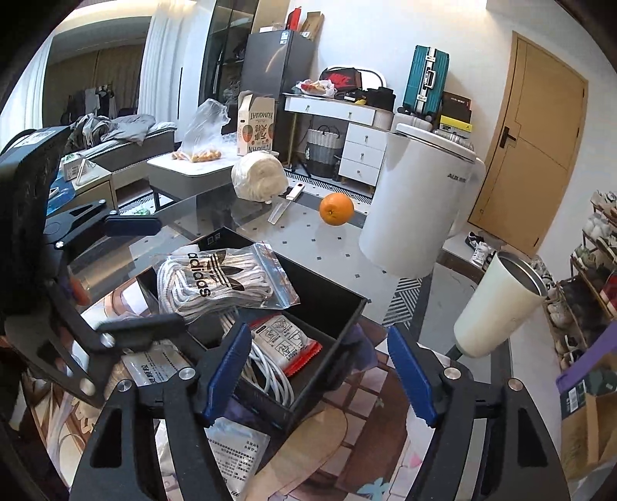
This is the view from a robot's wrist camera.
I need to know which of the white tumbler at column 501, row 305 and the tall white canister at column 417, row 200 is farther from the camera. The tall white canister
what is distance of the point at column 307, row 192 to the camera Roughly 56.2 cm
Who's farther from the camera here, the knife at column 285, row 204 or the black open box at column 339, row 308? The knife
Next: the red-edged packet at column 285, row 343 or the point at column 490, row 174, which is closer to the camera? The red-edged packet at column 285, row 343
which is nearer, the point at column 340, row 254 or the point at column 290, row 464 The point at column 290, row 464
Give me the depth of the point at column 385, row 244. Roughly 35.4 cm
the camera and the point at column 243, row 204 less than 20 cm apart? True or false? False
